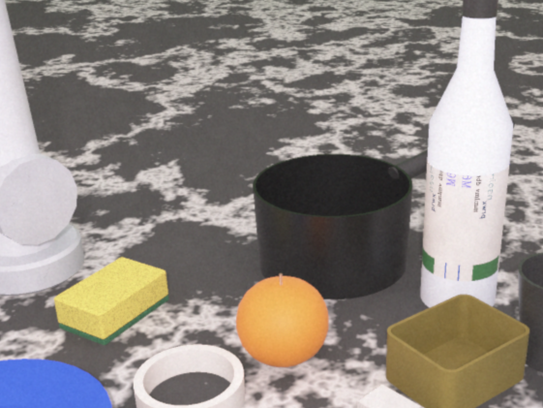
Operator: point (112, 279) or point (54, 18) nearer to camera
Robot: Point (112, 279) sits closer.
Operator: point (481, 26) or point (4, 148) nearer to camera
Robot: Point (481, 26) sits closer.
Operator: point (325, 178) or point (455, 165) nearer to camera
Robot: Point (455, 165) sits closer.
Operator: How far does point (345, 319) lie from the point of view of this shot?
Robot: Somewhere near 76.8 centimetres.
Operator: Judging from the image, how far is point (112, 279) from point (54, 18)?
Robot: Roughly 151.0 centimetres in a straight line.
